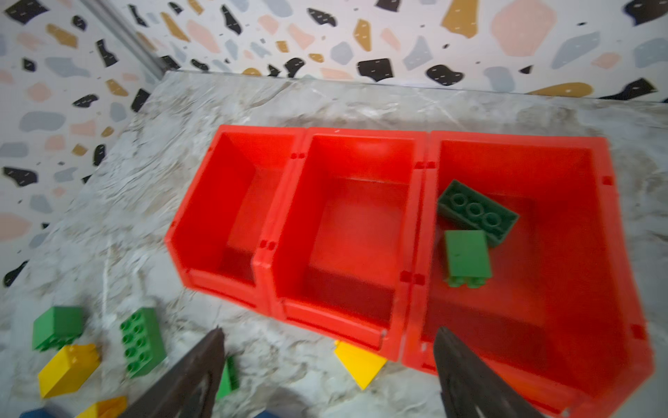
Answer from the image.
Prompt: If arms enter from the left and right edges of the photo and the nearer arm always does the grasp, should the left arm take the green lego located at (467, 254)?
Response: no

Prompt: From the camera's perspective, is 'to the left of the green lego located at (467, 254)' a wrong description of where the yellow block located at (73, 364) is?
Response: no

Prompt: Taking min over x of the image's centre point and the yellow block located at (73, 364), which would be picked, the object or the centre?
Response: the object

